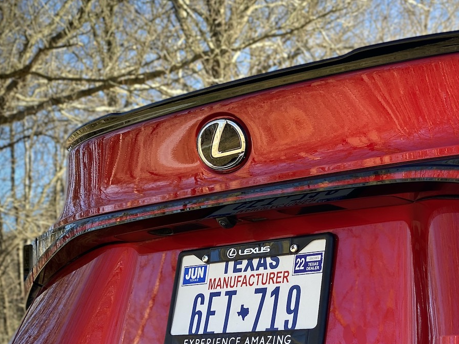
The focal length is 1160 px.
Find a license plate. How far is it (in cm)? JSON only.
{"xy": [251, 296], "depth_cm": 202.1}
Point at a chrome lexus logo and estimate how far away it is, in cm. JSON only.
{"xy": [222, 144], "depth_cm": 204.4}
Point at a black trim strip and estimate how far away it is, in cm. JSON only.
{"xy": [359, 62], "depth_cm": 190.0}
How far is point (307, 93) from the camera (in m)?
1.950
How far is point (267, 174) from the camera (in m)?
1.968
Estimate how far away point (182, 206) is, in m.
2.069
